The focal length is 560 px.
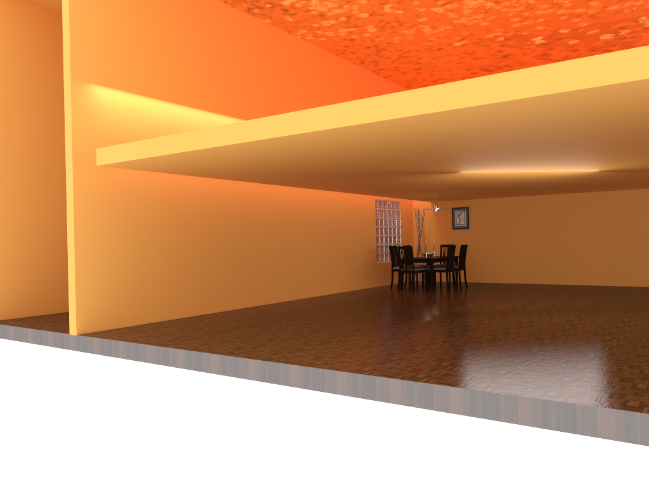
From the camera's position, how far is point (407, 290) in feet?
33.0

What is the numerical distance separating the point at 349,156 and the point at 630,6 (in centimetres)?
560

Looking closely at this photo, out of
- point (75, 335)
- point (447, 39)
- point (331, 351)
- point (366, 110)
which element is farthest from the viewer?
point (447, 39)

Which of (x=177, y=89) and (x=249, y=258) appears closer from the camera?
(x=177, y=89)

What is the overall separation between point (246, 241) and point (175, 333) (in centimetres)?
241

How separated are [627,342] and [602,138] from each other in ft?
5.74

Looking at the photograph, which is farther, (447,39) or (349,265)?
(349,265)

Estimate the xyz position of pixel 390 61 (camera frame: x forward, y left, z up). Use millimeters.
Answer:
(10350, -1220, 3344)

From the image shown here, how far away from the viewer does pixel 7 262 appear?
7215mm

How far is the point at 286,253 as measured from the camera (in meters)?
8.70

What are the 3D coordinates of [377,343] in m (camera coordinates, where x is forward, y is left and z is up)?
(5.00, -0.47, -0.89)

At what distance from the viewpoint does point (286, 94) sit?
345 inches

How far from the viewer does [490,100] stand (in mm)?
3327

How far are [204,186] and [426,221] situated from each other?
20.3ft

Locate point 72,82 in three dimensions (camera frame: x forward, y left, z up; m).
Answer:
(5.83, 2.61, 1.67)

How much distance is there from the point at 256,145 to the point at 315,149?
542mm

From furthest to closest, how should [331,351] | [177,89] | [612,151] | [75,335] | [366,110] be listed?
[177,89]
[75,335]
[612,151]
[331,351]
[366,110]

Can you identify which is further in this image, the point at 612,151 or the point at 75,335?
the point at 75,335

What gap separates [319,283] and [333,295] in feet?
1.10

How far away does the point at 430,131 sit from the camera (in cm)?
416

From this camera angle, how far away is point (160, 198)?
6.73 metres

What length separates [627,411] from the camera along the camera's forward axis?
116 inches

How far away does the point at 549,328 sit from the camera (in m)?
5.60
